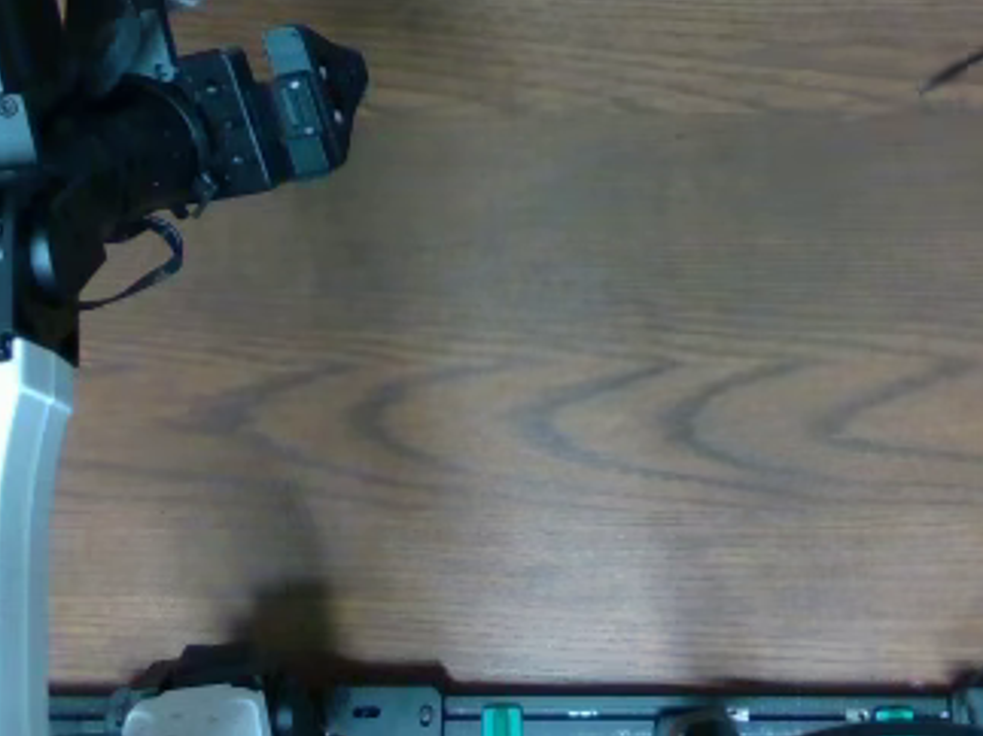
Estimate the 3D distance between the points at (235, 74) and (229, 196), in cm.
5.6
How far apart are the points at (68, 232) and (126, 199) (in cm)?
8.3
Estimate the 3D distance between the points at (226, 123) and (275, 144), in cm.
2.5
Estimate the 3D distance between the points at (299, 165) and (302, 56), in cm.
4.9
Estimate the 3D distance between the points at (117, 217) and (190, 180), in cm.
4.7
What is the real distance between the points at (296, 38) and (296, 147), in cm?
4.8
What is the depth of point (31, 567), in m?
0.450
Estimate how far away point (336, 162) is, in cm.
61.3
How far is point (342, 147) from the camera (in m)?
0.623
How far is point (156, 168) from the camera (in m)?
0.572
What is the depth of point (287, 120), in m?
0.609
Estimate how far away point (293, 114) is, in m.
0.606
